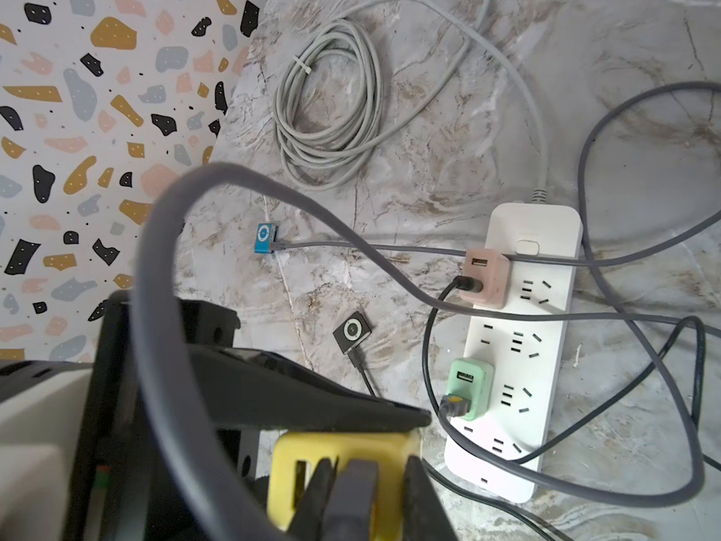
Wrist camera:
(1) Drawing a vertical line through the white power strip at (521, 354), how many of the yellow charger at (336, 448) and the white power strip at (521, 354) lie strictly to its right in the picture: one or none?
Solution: none
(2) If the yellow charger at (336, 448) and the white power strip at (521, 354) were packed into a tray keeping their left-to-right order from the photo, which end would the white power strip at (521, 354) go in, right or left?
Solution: right
